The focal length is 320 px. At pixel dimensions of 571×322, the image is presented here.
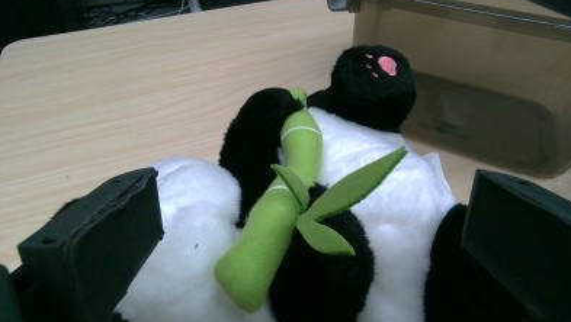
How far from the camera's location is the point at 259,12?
0.502 m

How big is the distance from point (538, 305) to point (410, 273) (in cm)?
6.1

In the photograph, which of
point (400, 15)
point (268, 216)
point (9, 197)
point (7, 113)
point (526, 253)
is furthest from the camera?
point (7, 113)

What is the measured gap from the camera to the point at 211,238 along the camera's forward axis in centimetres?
11.7

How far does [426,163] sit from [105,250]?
142 mm

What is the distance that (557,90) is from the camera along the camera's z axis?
21.7 centimetres

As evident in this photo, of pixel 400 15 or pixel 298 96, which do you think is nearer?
pixel 298 96

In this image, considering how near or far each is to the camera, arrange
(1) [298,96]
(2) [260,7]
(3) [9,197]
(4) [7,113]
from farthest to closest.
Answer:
(2) [260,7], (4) [7,113], (3) [9,197], (1) [298,96]

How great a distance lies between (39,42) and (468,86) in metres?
0.527

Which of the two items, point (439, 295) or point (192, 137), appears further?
point (192, 137)

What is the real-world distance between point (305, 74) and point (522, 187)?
325 millimetres

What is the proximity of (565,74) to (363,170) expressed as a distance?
21.1 centimetres

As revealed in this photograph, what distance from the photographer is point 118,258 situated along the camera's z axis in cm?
7.1

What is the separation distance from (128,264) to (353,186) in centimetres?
6.0

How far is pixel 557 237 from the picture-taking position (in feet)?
0.213

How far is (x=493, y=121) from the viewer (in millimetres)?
254

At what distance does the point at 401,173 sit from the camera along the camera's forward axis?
5.68 inches

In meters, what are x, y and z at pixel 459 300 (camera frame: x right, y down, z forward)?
(0.070, 0.056, 0.125)

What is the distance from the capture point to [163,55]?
1.339ft

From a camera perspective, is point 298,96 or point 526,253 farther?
point 298,96

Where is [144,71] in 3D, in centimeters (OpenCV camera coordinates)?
(-17.2, -10.9, 38.3)

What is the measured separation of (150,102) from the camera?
34.2 cm

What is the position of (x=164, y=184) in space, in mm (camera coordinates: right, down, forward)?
(-51, 10, 133)
